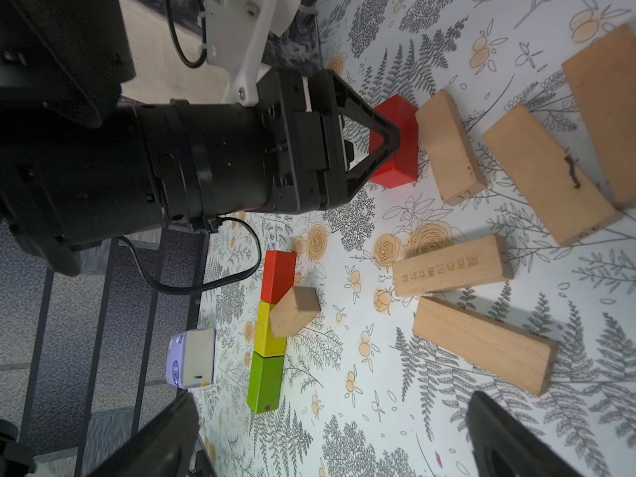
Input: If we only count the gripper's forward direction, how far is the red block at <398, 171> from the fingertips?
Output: 14.9 centimeters
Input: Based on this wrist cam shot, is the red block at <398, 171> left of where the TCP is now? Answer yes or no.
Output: no
